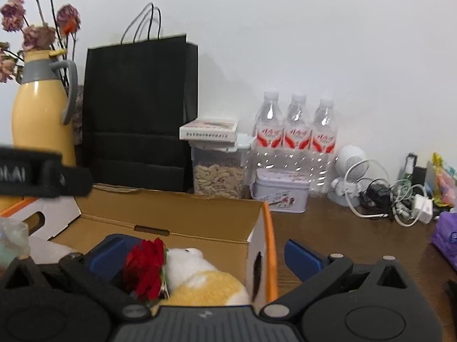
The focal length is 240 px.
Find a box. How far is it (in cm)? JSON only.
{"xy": [199, 129], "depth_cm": 41.1}
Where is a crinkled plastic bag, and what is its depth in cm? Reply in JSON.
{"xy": [4, 239], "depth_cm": 16.4}
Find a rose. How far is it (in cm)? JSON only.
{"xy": [141, 270], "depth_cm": 18.4}
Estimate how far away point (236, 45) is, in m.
0.486
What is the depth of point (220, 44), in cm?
49.2
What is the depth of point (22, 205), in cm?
26.7
